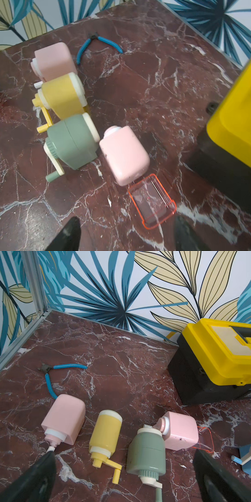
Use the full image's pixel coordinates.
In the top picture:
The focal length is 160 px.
**Would a 9 centimeters advance of the TCP along its approach vector fall short of the green sharpener at 71,142?**
Yep

**The pink sharpener at 124,154: how far in front of the fingers, along the direction the hand points? I need it in centimetres. Digits only.**
12.0

**Right or left: which way to slide the gripper toward the green sharpener at 71,142?**
left

**Do we move right or left to line up with the tray at 152,200?**
right

**With a tolerance of 2 centimeters, is the gripper pointed at the pink sharpener at 124,154?**
Nope

